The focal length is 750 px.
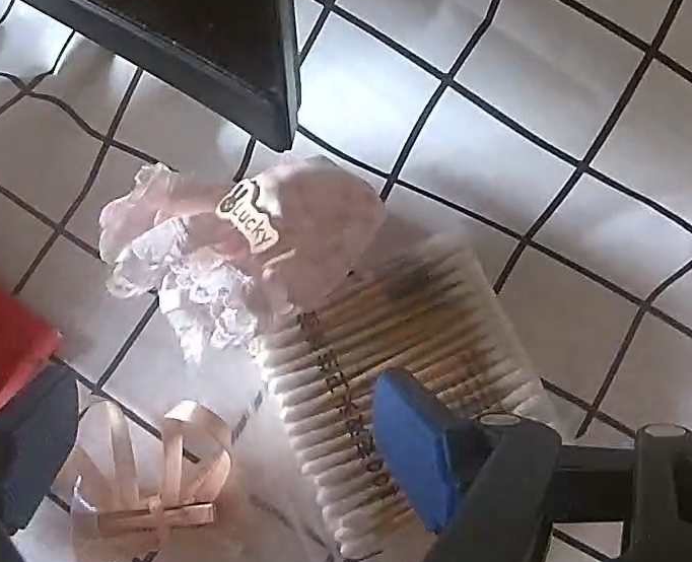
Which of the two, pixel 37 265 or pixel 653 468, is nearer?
pixel 653 468

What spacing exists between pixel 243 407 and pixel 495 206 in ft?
0.321

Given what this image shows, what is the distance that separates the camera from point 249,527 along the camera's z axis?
0.732ft

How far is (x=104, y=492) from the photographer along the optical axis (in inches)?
8.85

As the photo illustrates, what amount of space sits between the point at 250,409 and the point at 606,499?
15.8 cm

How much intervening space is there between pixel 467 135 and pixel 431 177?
0.018m

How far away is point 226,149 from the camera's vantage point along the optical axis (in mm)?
247

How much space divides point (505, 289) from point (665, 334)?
0.055 m

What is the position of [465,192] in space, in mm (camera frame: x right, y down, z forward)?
(36, -26, 228)

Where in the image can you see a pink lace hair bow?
(243, 240)

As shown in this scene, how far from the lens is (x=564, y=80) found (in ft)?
0.651

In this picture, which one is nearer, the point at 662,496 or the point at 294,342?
the point at 662,496

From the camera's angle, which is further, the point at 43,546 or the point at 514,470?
the point at 43,546

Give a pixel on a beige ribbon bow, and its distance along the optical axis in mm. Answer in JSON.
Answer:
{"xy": [157, 483], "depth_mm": 226}

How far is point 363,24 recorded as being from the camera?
0.220m

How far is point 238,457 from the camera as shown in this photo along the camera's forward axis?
0.748 ft

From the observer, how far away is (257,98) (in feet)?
0.517

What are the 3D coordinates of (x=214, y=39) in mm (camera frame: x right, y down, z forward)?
(-26, -50, 150)

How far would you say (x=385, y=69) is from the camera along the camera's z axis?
221mm
